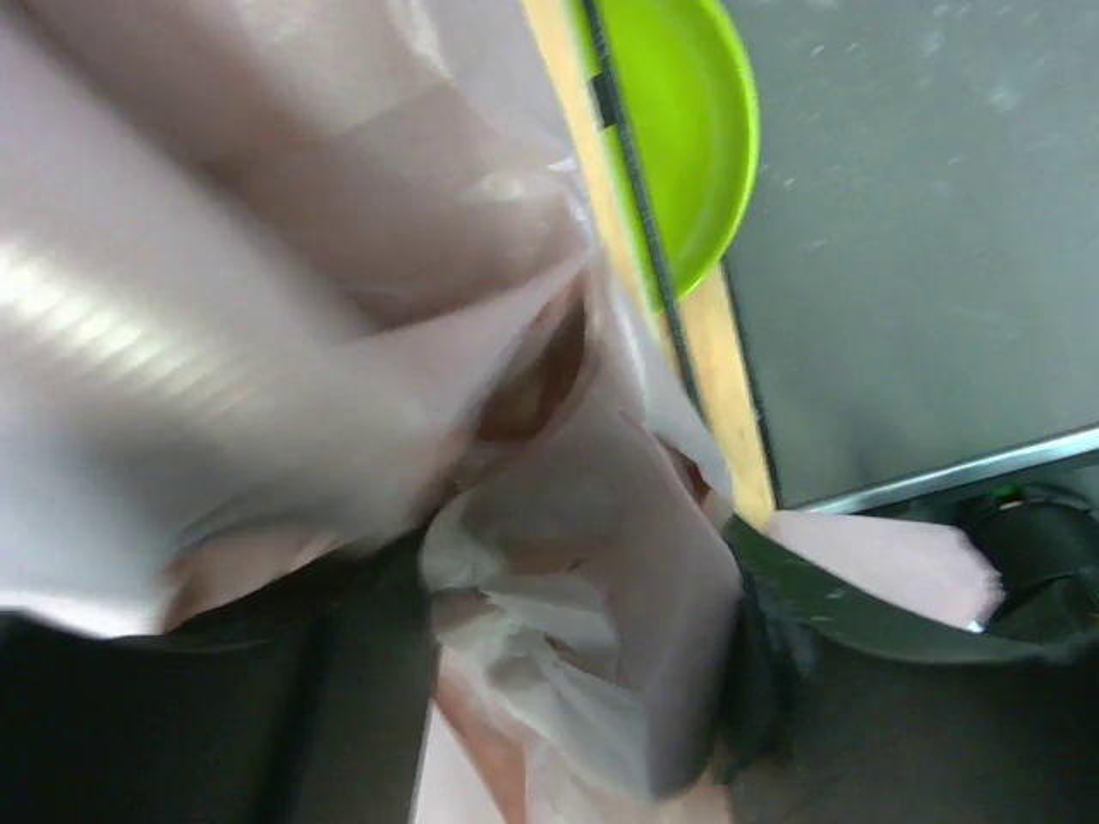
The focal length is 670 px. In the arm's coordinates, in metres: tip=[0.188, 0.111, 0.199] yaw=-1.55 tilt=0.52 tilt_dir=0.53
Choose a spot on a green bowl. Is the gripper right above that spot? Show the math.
Green bowl: at (677, 50)
Where the gripper would land: (562, 499)
Offset right in the picture ≈ 0.000 m
Offset up in the picture ≈ 0.099 m
Picture right, in the arm's axes = (cos(yaw), sin(yaw)) = (cos(-1.55), sin(-1.55)) = (0.021, -1.000)
Picture up, in the arm's axes = (-sin(yaw), cos(yaw)) = (1.000, 0.021)
Move = offset right * picture right + offset up * picture up = 0.000 * (0.021, -1.000) + 0.099 * (1.000, 0.021) = (0.099, 0.002) m
Target = tip + move = (0.188, 0.111) + (0.099, 0.002) = (0.287, 0.113) m
Length of the move = sqrt(0.099^2 + 0.002^2) = 0.099 m
Lined up (within 0.02 m)? 0.099 >= 0.02, so no
